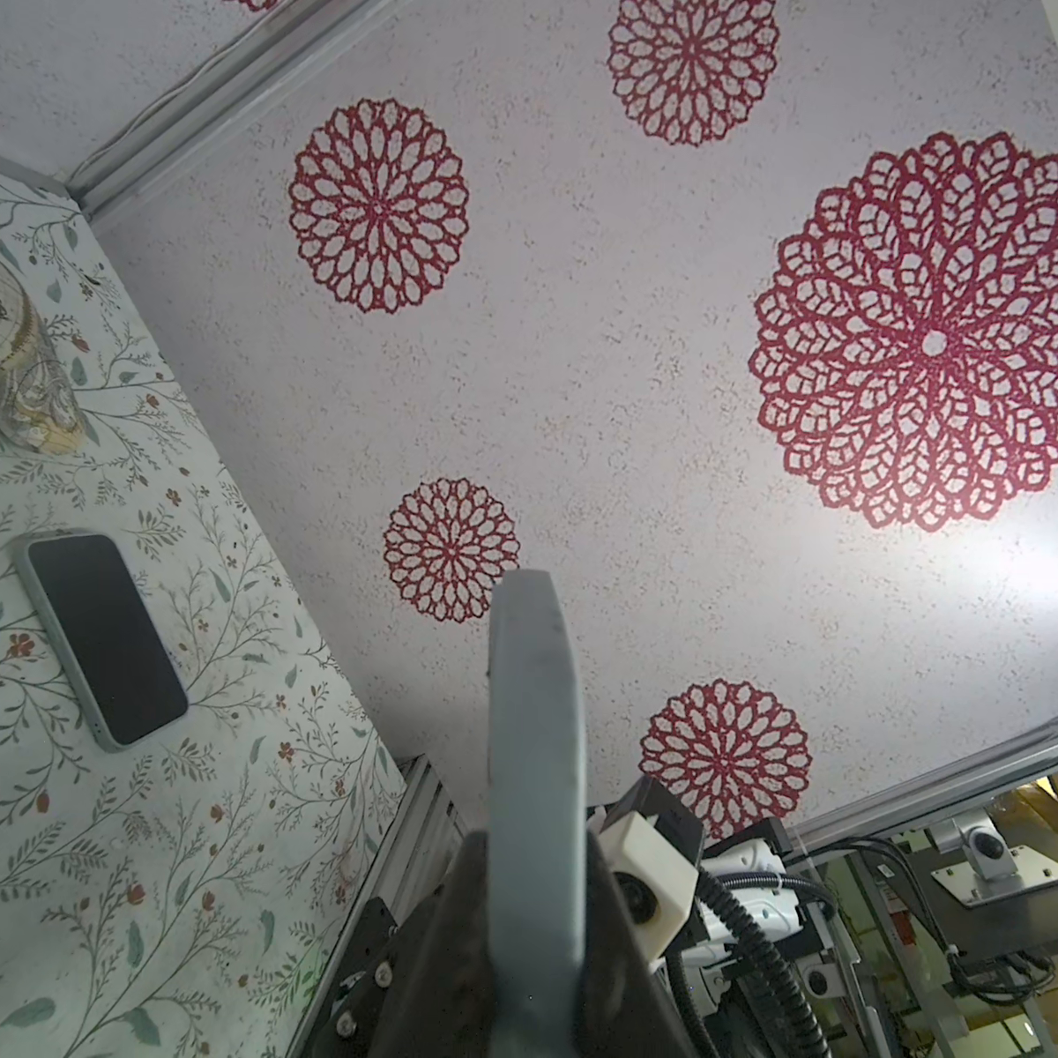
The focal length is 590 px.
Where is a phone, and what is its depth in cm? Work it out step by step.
Location: (70, 567)
Endpoints: (53, 532), (150, 733)
Size in the image = sqrt((150 - 53)**2 + (733 - 532)**2) = 223 px
True size ~ 15.0 cm
Distance from the camera = focal length * true size / size in the image = 590 * 15.0 / 223 = 39.7 cm
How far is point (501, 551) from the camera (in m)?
0.716
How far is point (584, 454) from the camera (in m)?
0.689
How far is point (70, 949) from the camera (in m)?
0.327
